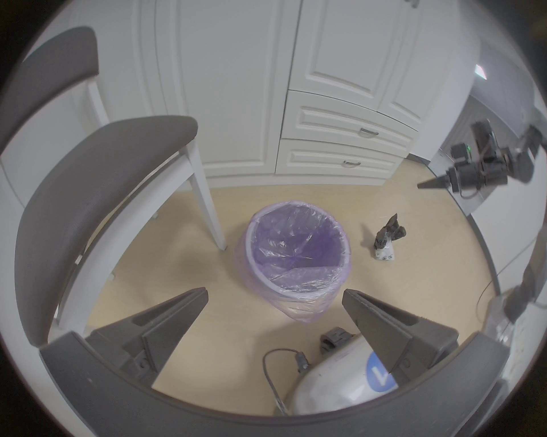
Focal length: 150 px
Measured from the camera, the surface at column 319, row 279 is 264 mm away.
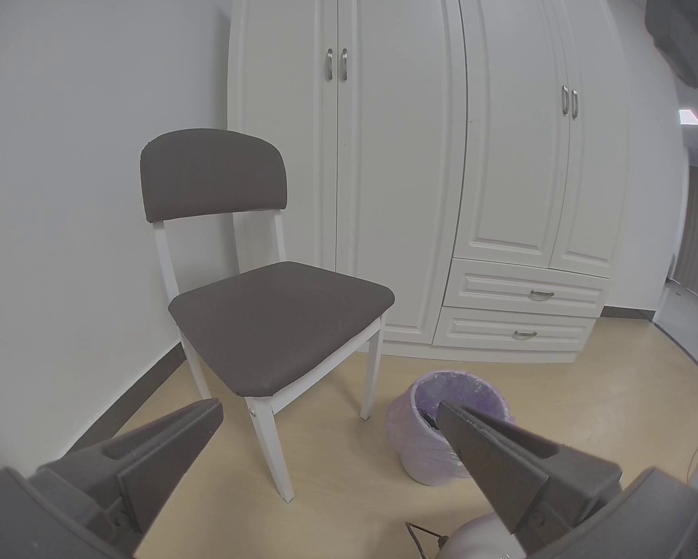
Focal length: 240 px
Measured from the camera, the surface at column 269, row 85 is 621 mm away.
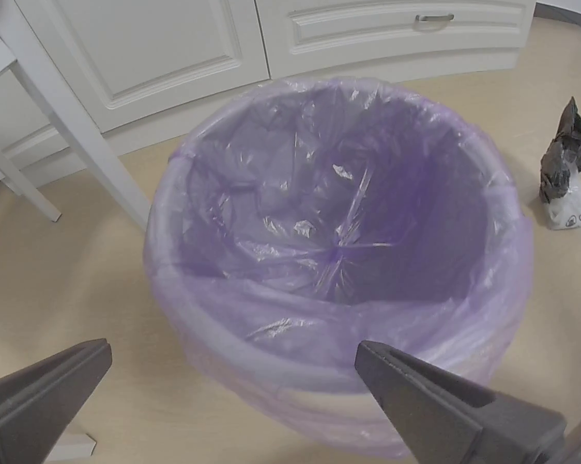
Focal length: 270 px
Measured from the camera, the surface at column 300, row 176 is 265 mm away.
